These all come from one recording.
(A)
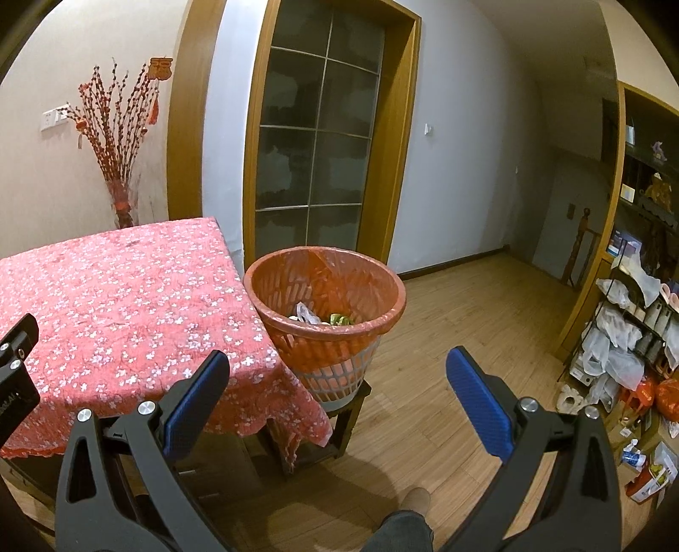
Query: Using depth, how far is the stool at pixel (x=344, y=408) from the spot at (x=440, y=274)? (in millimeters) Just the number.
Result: 2084
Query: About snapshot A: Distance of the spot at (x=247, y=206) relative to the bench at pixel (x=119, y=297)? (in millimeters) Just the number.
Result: 932
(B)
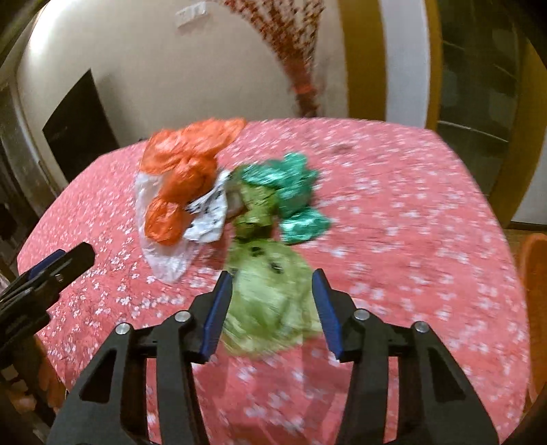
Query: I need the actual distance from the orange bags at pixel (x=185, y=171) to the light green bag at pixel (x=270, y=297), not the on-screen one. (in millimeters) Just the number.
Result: 130
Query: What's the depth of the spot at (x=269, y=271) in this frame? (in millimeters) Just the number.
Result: 151
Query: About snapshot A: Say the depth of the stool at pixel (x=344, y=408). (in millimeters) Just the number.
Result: 509
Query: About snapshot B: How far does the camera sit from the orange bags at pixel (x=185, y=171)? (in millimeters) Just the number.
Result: 177
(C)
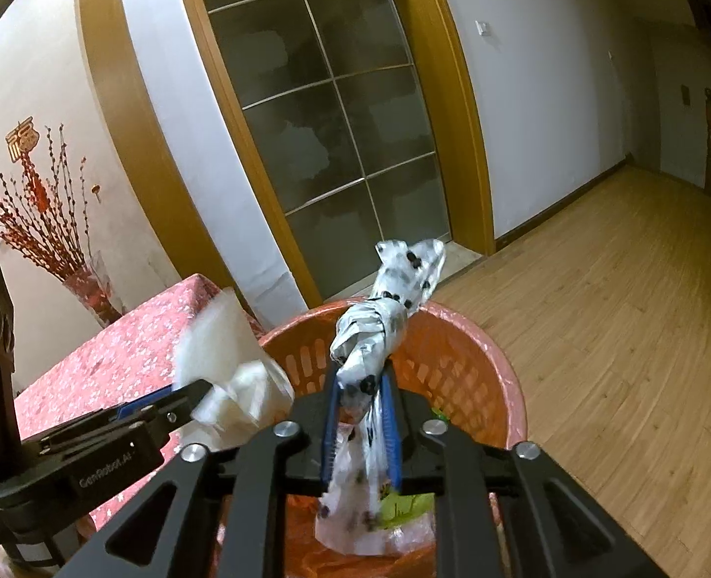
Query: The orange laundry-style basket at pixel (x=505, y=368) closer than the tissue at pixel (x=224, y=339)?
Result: No.
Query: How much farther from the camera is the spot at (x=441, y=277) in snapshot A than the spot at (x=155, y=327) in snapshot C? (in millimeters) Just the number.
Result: 1881
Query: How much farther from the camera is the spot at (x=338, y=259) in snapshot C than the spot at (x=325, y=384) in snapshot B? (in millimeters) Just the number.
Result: 1403
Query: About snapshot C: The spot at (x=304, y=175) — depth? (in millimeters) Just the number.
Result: 1256
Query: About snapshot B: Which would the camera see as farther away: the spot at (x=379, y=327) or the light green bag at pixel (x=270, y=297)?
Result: light green bag at pixel (x=270, y=297)
